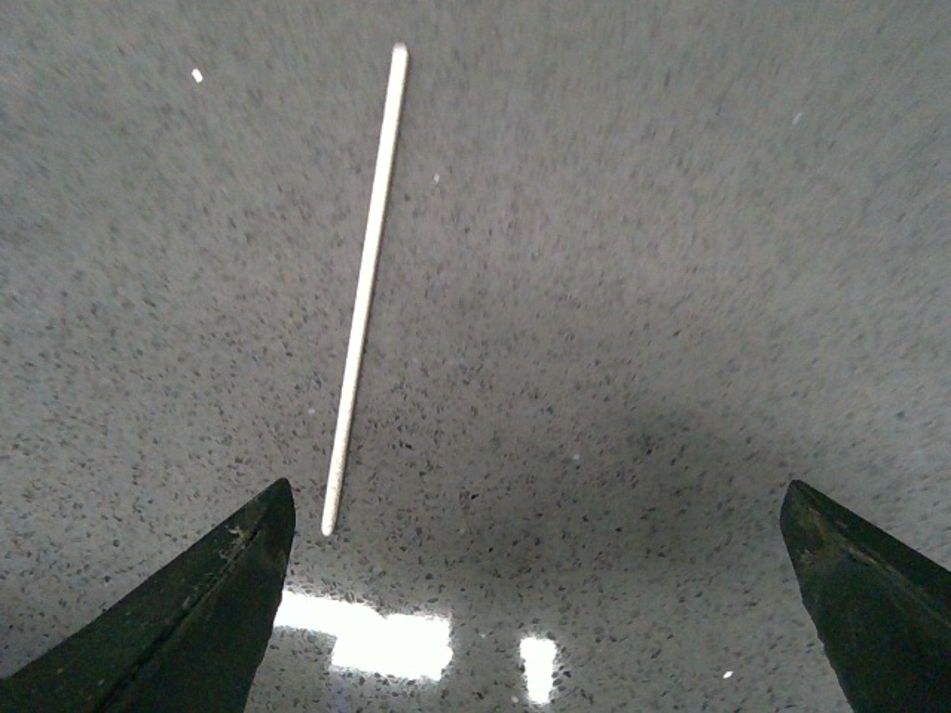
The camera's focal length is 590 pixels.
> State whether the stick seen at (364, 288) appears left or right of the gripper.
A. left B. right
A
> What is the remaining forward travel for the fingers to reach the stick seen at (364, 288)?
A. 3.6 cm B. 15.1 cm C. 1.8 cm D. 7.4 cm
B
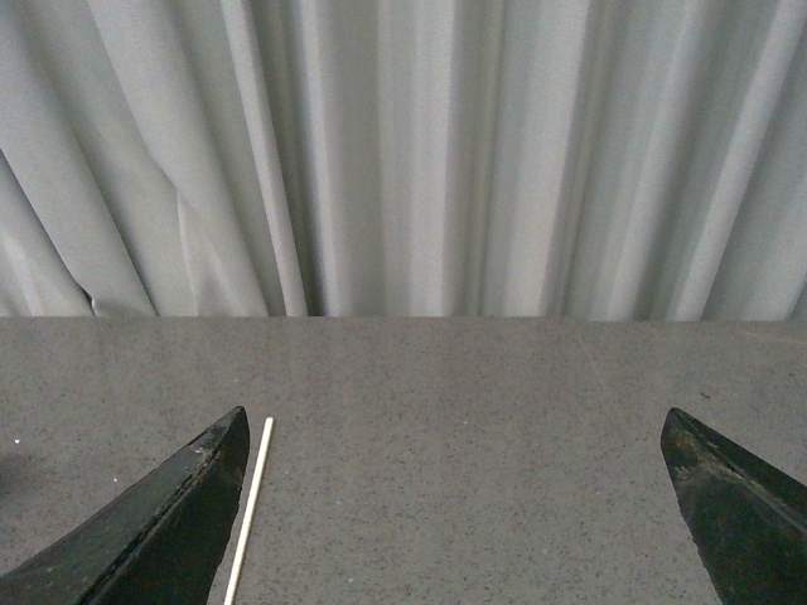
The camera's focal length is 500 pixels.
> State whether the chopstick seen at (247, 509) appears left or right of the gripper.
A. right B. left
B
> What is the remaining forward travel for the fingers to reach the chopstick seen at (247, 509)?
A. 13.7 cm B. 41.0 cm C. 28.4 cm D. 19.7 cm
D
